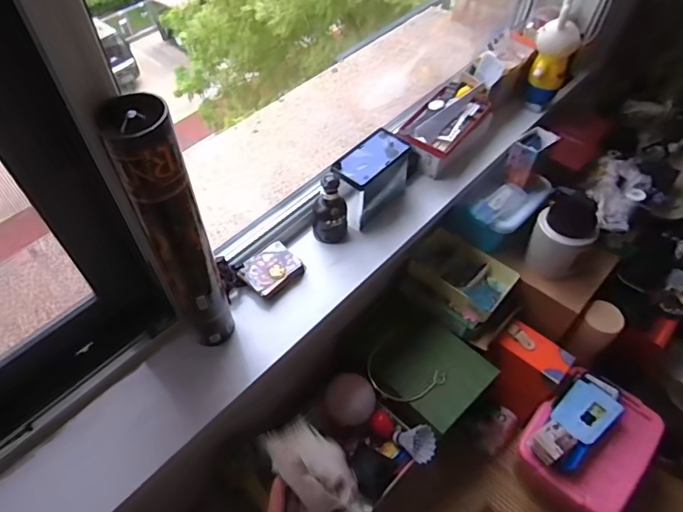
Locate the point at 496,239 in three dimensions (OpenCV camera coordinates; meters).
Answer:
(0.323, -0.035, 1.027)

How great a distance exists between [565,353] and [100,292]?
0.888m

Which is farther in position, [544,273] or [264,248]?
[544,273]

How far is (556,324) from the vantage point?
1004mm

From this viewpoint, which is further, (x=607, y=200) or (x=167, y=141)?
(x=607, y=200)

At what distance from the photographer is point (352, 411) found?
0.950 meters

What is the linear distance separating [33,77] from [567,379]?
1.014m

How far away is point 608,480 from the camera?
2.996 ft

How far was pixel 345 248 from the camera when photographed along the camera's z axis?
84.2 centimetres

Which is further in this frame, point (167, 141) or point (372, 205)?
point (372, 205)

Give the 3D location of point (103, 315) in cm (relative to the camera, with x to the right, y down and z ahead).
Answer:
(-34.1, 8.6, 66.5)

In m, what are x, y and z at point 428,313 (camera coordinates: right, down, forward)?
(0.180, 0.120, 1.013)

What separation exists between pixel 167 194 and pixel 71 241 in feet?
0.643

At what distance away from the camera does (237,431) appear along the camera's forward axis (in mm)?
872

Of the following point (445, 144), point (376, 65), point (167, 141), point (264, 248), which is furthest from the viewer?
point (376, 65)

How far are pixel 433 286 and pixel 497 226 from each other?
0.177m

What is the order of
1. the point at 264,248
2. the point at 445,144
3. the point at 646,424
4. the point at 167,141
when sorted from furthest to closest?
the point at 646,424
the point at 445,144
the point at 264,248
the point at 167,141

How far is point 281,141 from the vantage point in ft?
3.317

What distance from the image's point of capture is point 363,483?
85.7 centimetres

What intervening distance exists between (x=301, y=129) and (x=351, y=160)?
0.901 feet

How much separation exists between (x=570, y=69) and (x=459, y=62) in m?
0.267

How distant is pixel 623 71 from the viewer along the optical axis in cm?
145.2

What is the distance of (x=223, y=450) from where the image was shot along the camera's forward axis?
0.927 meters
